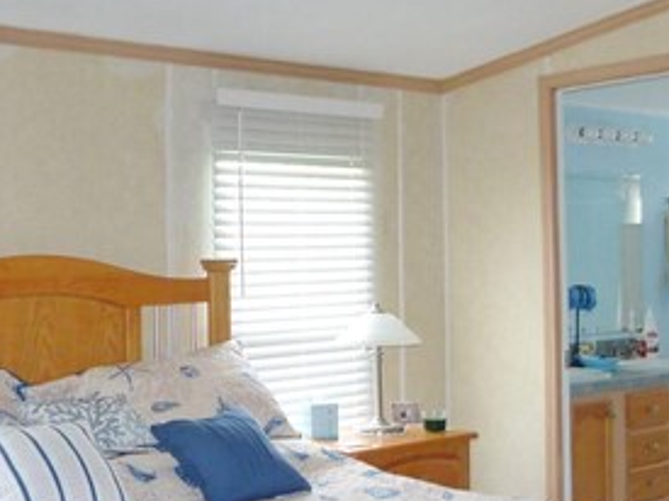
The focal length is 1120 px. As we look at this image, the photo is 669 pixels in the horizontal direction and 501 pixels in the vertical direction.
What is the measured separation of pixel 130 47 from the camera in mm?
4146

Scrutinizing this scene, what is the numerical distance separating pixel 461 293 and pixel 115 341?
1.84 m

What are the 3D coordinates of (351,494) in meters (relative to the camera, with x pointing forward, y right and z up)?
(3.34, 0.05, -0.73)

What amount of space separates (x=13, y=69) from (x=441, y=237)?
2204 millimetres

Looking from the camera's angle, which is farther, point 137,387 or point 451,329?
point 451,329

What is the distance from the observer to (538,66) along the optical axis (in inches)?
190

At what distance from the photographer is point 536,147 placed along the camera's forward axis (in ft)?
15.9

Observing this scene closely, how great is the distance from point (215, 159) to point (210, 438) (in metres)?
1.46

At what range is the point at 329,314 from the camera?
15.6 ft

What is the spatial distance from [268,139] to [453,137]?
104 cm

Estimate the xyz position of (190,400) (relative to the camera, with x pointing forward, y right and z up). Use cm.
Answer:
(361, -47, -49)

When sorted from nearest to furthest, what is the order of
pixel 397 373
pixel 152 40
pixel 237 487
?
pixel 237 487 → pixel 152 40 → pixel 397 373

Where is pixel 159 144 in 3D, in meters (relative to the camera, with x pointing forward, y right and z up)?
(4.25, -0.67, 0.40)

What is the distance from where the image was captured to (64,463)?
294cm

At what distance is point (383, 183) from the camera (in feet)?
16.3

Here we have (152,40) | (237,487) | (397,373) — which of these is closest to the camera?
(237,487)

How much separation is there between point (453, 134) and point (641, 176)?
142cm

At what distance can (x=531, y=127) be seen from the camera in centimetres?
486

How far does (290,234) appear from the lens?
4.62 m

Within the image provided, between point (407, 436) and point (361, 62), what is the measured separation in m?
1.58

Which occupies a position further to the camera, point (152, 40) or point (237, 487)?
point (152, 40)

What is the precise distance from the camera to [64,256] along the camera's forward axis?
3906 mm

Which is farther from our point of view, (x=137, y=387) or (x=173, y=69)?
(x=173, y=69)
